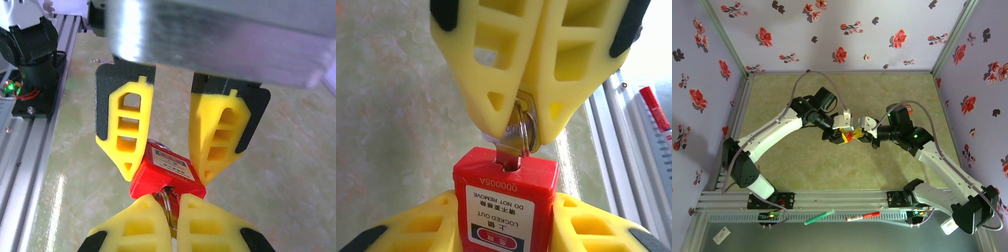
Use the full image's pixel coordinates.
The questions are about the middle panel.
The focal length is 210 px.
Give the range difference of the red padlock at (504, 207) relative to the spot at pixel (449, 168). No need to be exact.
I'd say -22 cm.
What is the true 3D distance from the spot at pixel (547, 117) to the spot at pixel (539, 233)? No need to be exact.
About 4 cm, straight-line.
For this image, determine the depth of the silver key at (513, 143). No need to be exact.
The silver key at (513, 143) sits about 7 cm away.
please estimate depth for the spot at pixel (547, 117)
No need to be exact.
That's 7 cm.
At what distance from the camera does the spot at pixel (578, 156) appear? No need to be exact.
Around 32 cm.
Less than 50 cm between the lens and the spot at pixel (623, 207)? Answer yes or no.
Yes.
